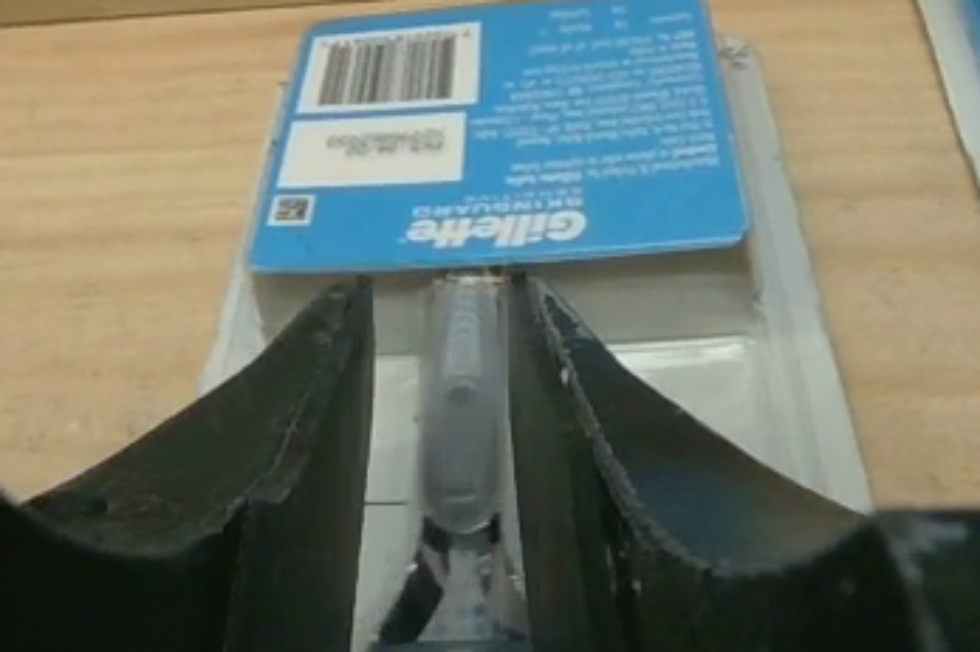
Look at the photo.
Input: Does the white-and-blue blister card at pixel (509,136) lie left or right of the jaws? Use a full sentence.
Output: To grasp the white-and-blue blister card at pixel (509,136), the jaws have to slide right.
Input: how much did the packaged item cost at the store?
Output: can't tell from the photo
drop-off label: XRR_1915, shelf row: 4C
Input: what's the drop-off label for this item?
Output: the drop-off label is XRR_1915.
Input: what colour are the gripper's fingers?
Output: black
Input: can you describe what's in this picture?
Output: a gripper with two dark fingers is reaching over a gillette skinguard package with a blue card and clear plastic, lying on a light wooden surface.
